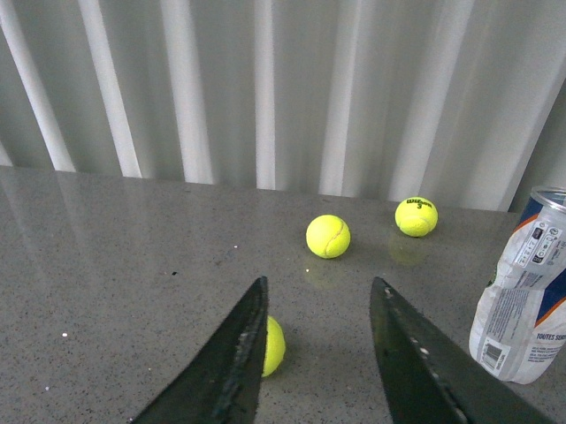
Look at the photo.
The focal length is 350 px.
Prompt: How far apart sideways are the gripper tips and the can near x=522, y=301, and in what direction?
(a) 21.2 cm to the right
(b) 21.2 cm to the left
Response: a

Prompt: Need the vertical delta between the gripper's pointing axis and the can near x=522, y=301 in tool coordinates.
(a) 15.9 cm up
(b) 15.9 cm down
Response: b

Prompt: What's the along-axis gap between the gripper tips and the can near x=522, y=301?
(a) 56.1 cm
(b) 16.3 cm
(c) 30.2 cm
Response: b

